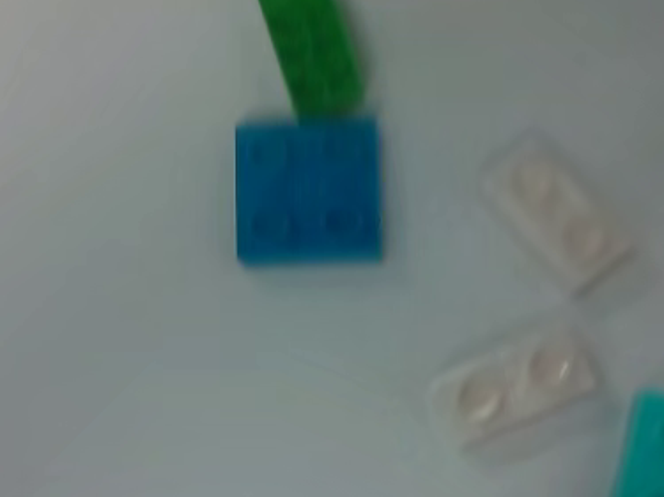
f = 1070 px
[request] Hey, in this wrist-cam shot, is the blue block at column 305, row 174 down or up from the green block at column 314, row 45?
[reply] down
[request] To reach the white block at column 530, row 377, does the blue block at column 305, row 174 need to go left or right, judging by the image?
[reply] right
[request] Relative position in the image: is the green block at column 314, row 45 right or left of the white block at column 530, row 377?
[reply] left
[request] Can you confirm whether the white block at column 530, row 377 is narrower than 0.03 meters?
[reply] yes
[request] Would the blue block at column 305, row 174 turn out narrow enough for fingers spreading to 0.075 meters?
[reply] yes
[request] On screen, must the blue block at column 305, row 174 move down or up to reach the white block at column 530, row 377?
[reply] down
